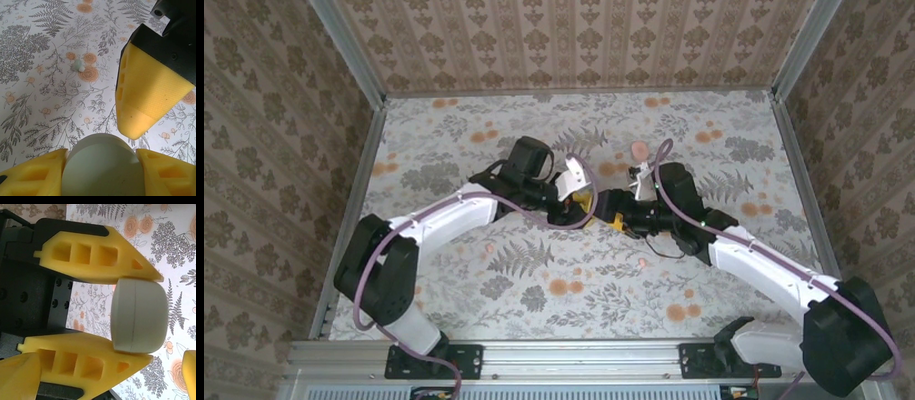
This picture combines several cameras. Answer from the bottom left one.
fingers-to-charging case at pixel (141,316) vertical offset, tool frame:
up: 2.2 centimeters
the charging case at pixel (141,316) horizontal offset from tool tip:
right: 1.3 centimeters
